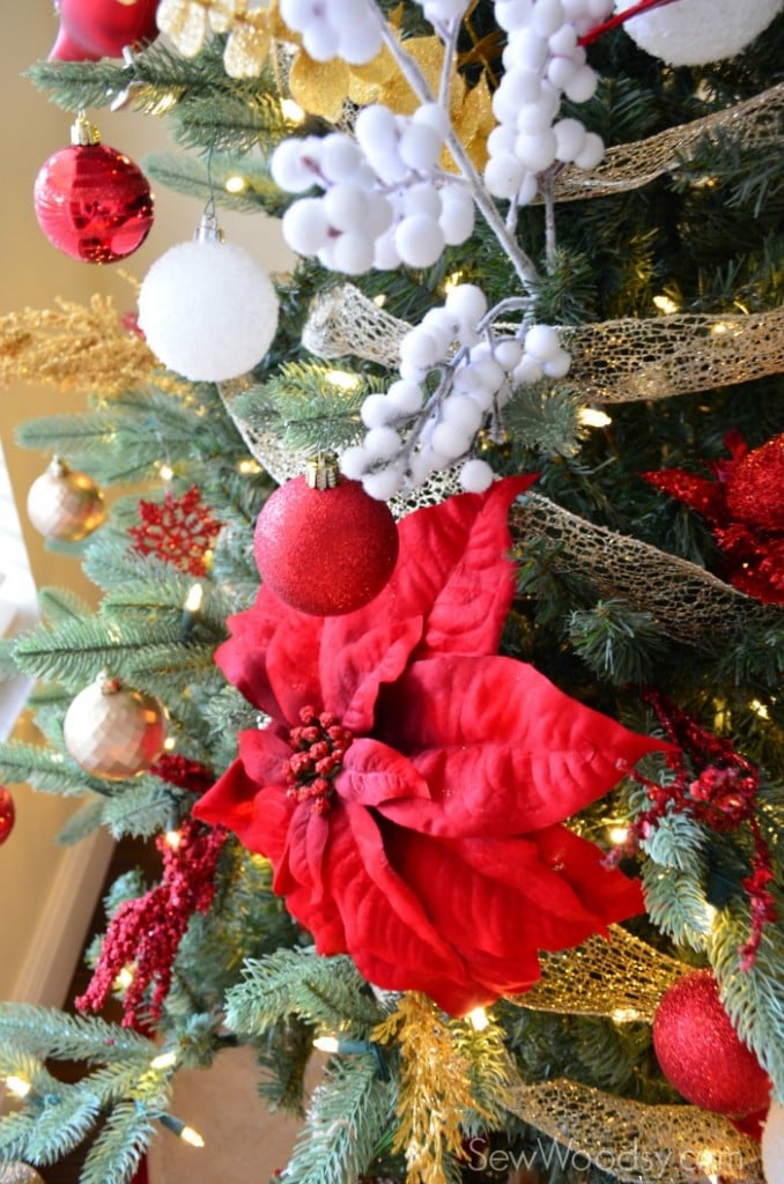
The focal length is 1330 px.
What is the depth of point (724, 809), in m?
0.614
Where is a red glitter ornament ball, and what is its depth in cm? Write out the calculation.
Pixel: (326, 546)
Endpoints: (256, 525), (393, 565)
Span in pixels = √((393 - 256)² + (565 - 525)²) = 143 px
True span ≈ 6.4 cm
Distance from the camera = focal length · true span / span in pixels = 1330 · 6.4 / 143 = 59.5 cm
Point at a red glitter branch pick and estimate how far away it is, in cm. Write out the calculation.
Pixel: (156, 925)
Endpoints: (97, 1009), (211, 828)
Span in pixels = √((211 - 97)² + (1009 - 828)²) = 214 px
True span ≈ 14.2 cm
Distance from the camera = focal length · true span / span in pixels = 1330 · 14.2 / 214 = 88.3 cm
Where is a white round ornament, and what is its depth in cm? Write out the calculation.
Pixel: (207, 308)
Endpoints: (205, 215), (222, 382)
Span in pixels = √((222 - 205)² + (382 - 215)²) = 168 px
True span ≈ 8.2 cm
Distance from the camera = focal length · true span / span in pixels = 1330 · 8.2 / 168 = 64.9 cm
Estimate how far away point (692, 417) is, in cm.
76.1
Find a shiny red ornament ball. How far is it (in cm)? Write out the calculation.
Pixel: (707, 1050)
Endpoints: (671, 988), (744, 1117)
Span in pixels = √((744 - 671)² + (1117 - 988)²) = 148 px
True span ≈ 7.7 cm
Distance from the camera = focal length · true span / span in pixels = 1330 · 7.7 / 148 = 69.2 cm
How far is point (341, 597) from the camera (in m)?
0.601
